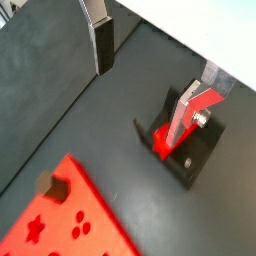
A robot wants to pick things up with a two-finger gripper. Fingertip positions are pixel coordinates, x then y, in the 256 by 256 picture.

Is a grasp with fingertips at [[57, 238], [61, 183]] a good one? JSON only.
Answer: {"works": false, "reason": "finger_hits_object"}

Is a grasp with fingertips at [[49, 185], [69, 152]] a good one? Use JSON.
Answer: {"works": false, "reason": "finger_hits_object"}

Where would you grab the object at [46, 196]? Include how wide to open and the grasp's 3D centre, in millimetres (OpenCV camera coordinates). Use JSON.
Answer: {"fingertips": [[49, 208], [61, 170]], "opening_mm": 54, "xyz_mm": [-127, 82, 286]}

